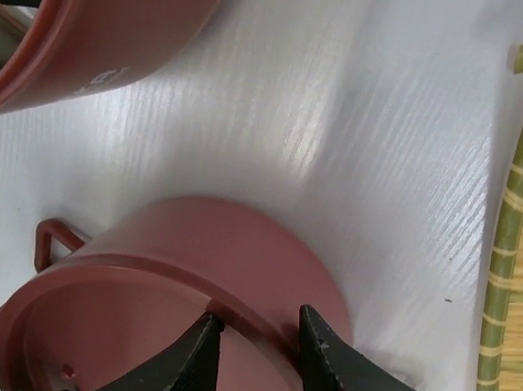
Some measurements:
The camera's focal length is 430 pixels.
Counting only the direction the gripper points, the red handle at (50,229) is ahead of the jaw tips by 79 mm.
The side offset from the fingertips to the red handle at (50,229) works out to 114 mm left.
